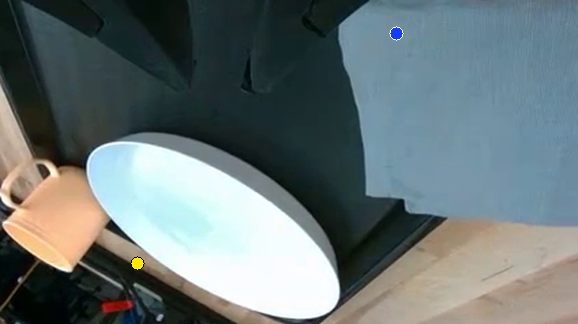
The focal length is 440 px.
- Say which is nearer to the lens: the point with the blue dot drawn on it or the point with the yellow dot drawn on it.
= point with the blue dot drawn on it
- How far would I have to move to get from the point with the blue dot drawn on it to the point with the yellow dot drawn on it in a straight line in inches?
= 23
